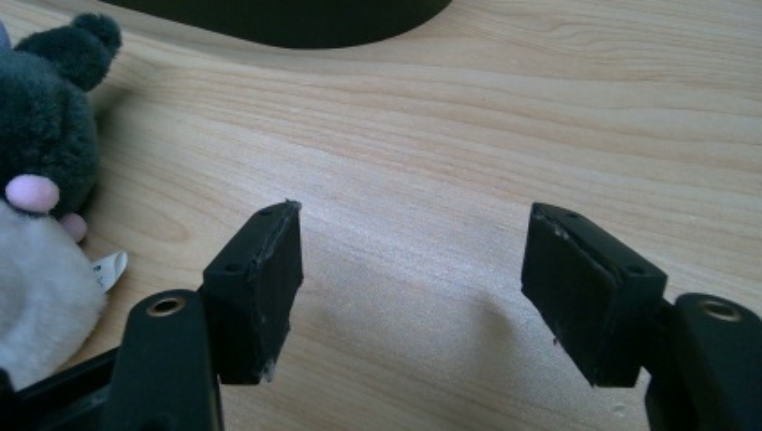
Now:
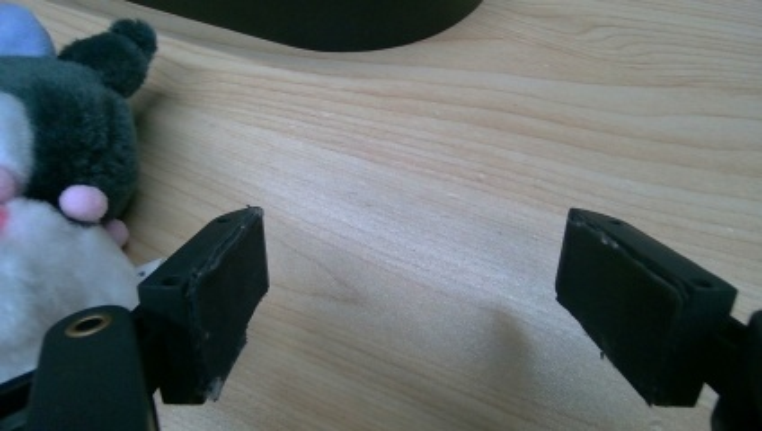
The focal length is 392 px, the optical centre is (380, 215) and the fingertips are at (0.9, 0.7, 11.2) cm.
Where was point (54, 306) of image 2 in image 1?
out of view
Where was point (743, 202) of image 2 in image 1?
[704, 190]
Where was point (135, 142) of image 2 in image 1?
[94, 135]
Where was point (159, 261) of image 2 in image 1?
[114, 256]
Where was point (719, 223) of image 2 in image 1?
[682, 211]
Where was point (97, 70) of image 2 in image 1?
[54, 62]
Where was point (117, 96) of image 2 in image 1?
[74, 87]
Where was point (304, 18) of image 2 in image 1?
[272, 15]
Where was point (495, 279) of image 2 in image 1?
[459, 269]
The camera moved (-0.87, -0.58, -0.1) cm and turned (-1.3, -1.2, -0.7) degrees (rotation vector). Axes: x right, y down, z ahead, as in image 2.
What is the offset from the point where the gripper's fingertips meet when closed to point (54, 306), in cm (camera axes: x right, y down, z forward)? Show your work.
Match in image 1: out of view, so can't triangulate
Depth by eye ≈ 7.5 cm
Right of the camera = (x - centre x) × depth / focal length = (54 - 380) × 7.5 / 392 = -6.2 cm
Down from the camera = (y - centre y) × depth / focal length = (306 - 215) × 7.5 / 392 = 1.7 cm
From the fingertips = (right, down, depth) - fingertips = (-6.2, 1.7, 7.5) - (0.9, 0.7, 11.2) = (-7.1, 1.0, -3.7) cm
Is that point where the fingertips would close? no
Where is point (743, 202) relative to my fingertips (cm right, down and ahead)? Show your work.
Match in image 1: (704, 190)
Lens distortion: small
Corrected for the turn = (704, 190) rotated by (1.3, 1.2, 0.7) degrees = (719, 185)
Disparity in x = 719 - 743 = -24 px
Pixels from centre = 719 - 380 = 339 px
Depth = (focal length × move right - pixels from centre × move ahead) / disparity = (392 × (-0.87) - 339 × (-0.1)) / (-24) = (-341.04 - (-33.9)) / (-24) = -307.14 / (-24) = 12.8 cm
Right of the camera = (x - centre x) × depth / focal length = (743 - 380) × 12.8 / 392 = 11.9 cm
Down from the camera = (y - centre y) × depth / focal length = (202 - 215) × 12.8 / 392 = -0.4 cm
From the fingertips = (right, down, depth) - fingertips = (11.9, -0.4, 12.8) - (0.9, 0.7, 11.2) = (11.0, -1.1, 1.6) cm
Is that point where the fingertips would close? no
